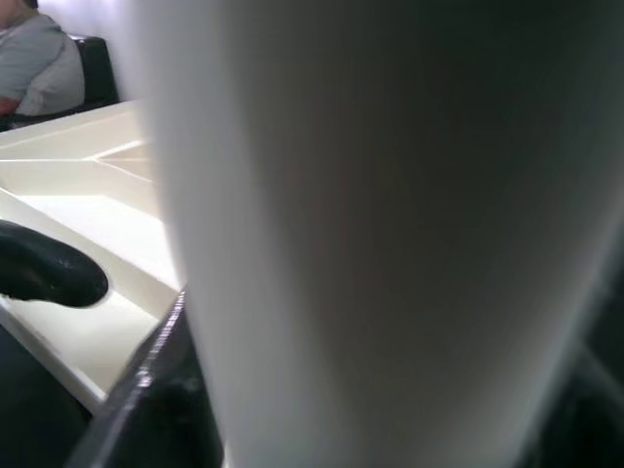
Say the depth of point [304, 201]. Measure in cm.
I'd say 4.9 cm.
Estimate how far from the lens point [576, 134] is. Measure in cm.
I'd say 4.3 cm.
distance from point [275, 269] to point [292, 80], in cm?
2.4 cm or so.
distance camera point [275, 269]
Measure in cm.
About 5.3 cm from the camera.
